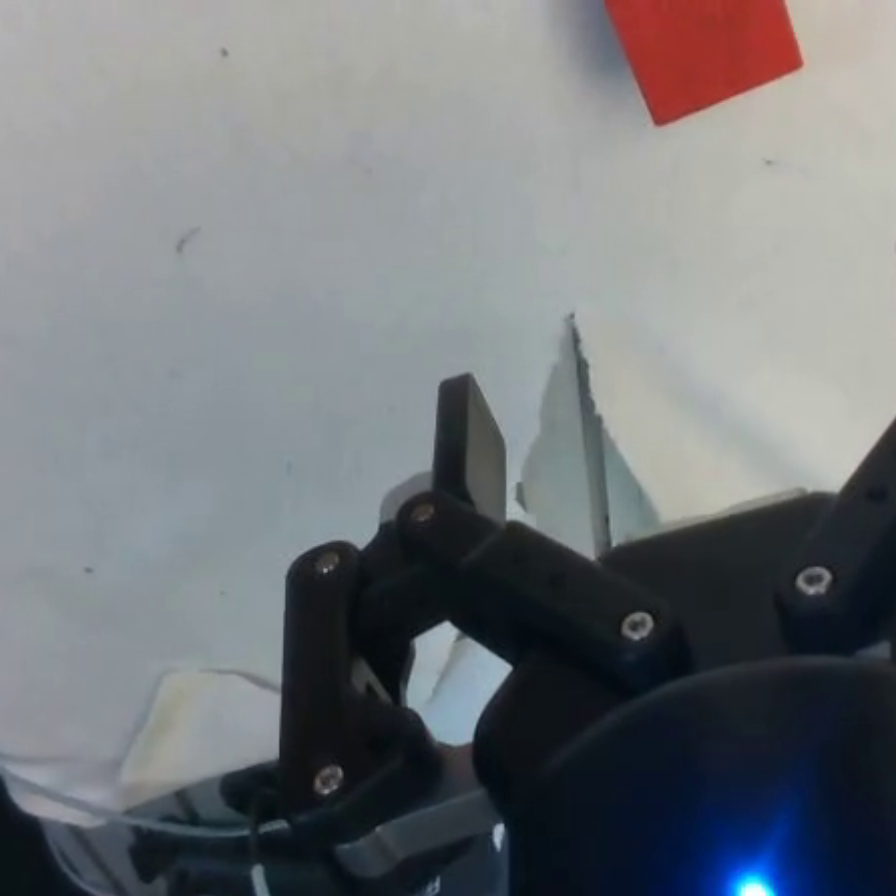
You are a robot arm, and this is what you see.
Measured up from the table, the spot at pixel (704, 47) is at 5.2 cm.
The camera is 41.0 cm above the table.
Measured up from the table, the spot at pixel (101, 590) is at 0.0 cm.
